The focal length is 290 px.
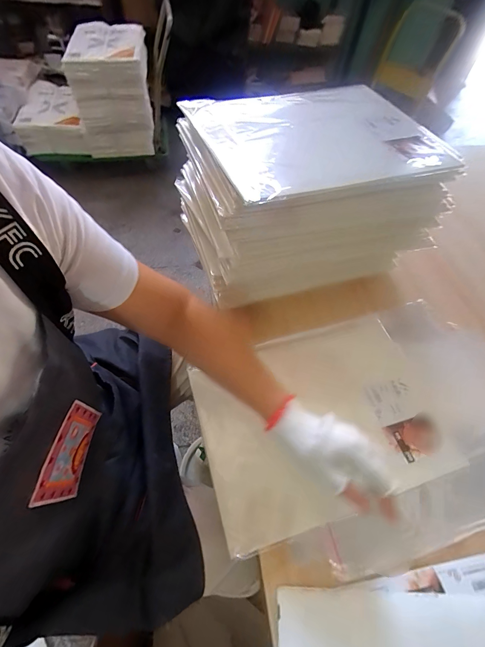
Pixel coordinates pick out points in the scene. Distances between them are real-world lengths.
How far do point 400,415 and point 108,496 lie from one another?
44.2 centimetres

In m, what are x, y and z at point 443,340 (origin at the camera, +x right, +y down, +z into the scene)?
(0.376, 0.032, 0.553)

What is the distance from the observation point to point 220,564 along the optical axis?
42.3 cm

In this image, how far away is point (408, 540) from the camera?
0.38 meters

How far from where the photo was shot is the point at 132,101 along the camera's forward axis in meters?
1.43

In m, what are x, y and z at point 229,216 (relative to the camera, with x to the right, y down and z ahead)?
(-0.017, -0.137, 0.378)

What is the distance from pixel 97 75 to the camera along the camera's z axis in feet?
4.36

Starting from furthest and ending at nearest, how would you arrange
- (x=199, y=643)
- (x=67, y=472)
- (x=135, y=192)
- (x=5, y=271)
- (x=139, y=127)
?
(x=135, y=192) → (x=139, y=127) → (x=199, y=643) → (x=67, y=472) → (x=5, y=271)

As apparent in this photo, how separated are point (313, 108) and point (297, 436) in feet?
1.68

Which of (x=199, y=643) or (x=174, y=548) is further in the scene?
(x=199, y=643)

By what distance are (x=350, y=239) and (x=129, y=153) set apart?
1.67 meters

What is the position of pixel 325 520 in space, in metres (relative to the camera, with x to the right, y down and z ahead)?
(0.109, 0.258, 0.387)

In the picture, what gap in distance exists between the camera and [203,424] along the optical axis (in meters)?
0.47

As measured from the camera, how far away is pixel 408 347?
0.54m

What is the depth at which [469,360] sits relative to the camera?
0.53 m

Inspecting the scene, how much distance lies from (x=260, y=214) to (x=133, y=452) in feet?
1.31

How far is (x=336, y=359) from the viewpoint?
50.9 cm

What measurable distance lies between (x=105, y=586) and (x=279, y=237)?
508mm

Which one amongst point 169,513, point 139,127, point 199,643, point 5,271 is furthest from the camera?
point 139,127

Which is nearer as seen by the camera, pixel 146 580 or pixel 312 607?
pixel 312 607

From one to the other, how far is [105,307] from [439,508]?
1.637ft

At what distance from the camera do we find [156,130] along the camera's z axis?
172.0cm

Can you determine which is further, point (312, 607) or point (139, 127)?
point (139, 127)
